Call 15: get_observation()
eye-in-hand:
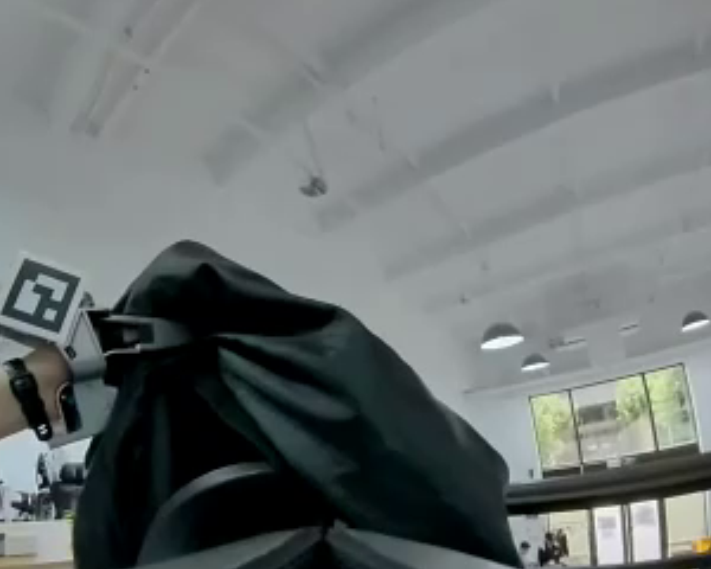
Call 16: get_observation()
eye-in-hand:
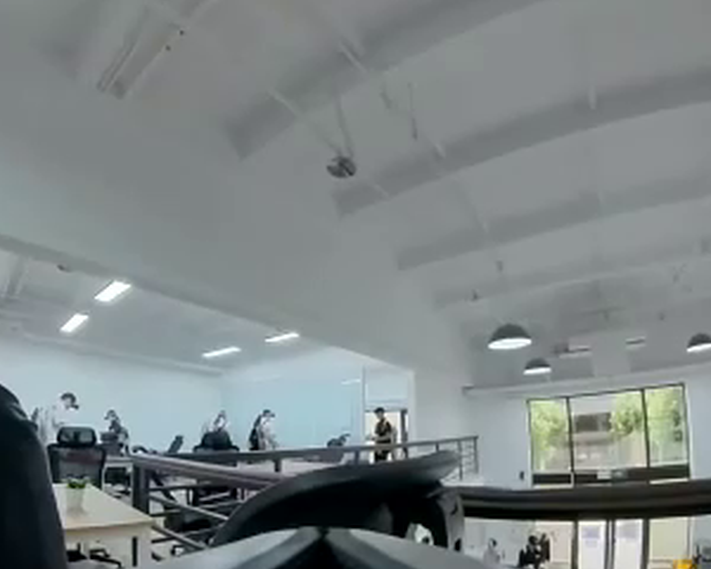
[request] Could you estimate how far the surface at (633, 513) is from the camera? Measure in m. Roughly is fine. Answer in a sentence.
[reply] The distance from the camera to the surface at (633, 513) is 0.6 meters.
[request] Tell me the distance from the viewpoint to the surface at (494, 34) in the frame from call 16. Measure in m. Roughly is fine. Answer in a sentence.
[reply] The distance from the camera to the surface at (494, 34) in the frame from call 16 is 2.3 meters.
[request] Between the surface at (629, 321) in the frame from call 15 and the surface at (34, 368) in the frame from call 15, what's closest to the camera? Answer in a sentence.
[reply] In the depth comparison of the surface at (629, 321) in the frame from call 15 and the surface at (34, 368) in the frame from call 15, the closer one is the surface at (34, 368) in the frame from call 15.
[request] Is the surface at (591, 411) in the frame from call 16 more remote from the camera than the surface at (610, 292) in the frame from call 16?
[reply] Yes.
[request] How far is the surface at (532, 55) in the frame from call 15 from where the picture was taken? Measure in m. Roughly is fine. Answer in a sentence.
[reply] Seen from the camera, the surface at (532, 55) in the frame from call 15 lies at a depth of 2.5 meters.
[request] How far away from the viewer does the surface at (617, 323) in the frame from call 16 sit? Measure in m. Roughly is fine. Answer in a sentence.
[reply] By my estimate, the surface at (617, 323) in the frame from call 16 is 5.6 meters from the camera.
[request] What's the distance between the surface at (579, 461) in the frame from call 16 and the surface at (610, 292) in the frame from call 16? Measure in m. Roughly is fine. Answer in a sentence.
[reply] The real-world distance between the surface at (579, 461) in the frame from call 16 and the surface at (610, 292) in the frame from call 16 is approximately 3.3 meters.
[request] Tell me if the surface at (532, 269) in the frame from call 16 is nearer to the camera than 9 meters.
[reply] Yes.
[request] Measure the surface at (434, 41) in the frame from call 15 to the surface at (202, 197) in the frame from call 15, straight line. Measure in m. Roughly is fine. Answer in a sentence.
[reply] The 3D distance between the surface at (434, 41) in the frame from call 15 and the surface at (202, 197) in the frame from call 15 comes to 2.2 meters.
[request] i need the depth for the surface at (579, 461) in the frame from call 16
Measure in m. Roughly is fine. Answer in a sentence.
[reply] The camera is separated from the surface at (579, 461) in the frame from call 16 by 5.8 meters.
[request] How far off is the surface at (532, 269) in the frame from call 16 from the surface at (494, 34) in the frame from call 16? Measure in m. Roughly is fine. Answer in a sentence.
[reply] The distance from the surface at (494, 34) in the frame from call 16 to the surface at (532, 269) in the frame from call 16 is 3.6 meters.
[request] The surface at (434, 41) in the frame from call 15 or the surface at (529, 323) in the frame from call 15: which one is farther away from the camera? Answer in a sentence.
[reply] Between the surface at (529, 323) in the frame from call 15 and the surface at (434, 41) in the frame from call 15, the one that lies farther from the camera is the surface at (529, 323) in the frame from call 15.
